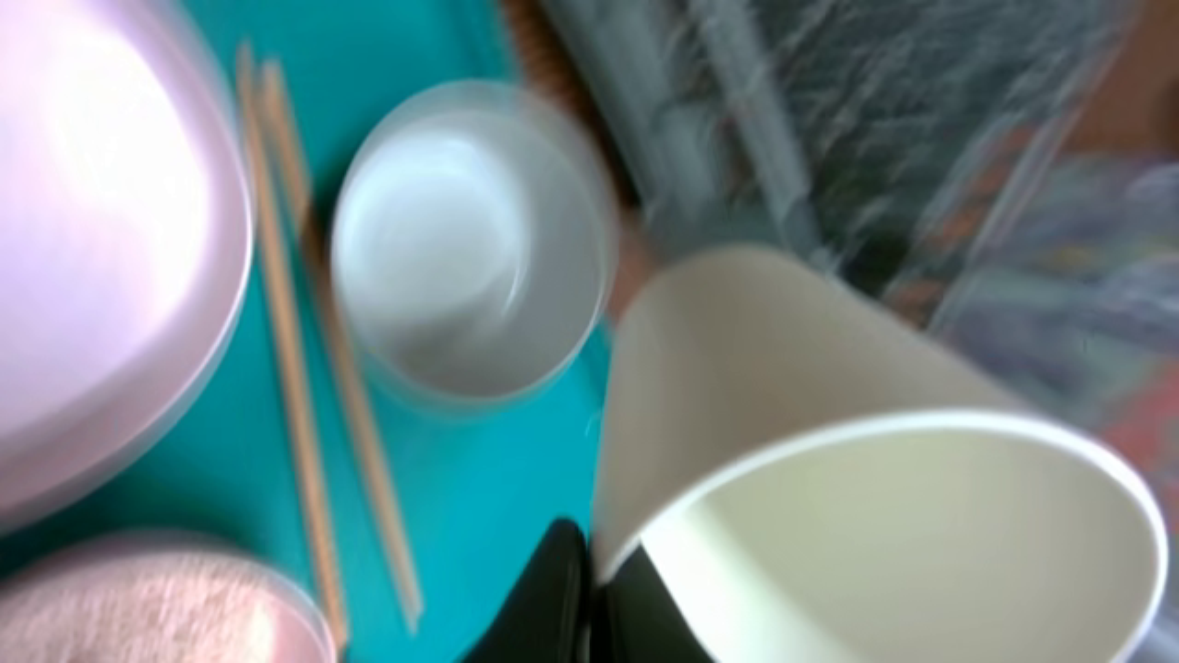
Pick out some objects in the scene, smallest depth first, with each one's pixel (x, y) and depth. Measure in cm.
- pink bowl: [126, 210], 18.9 cm
- pink bowl: [137, 597], 20.2 cm
- wooden chopstick: [279, 120], 21.4 cm
- wooden chopstick: [282, 310], 22.4 cm
- white cup: [474, 238], 27.2 cm
- teal placemat: [478, 492], 29.7 cm

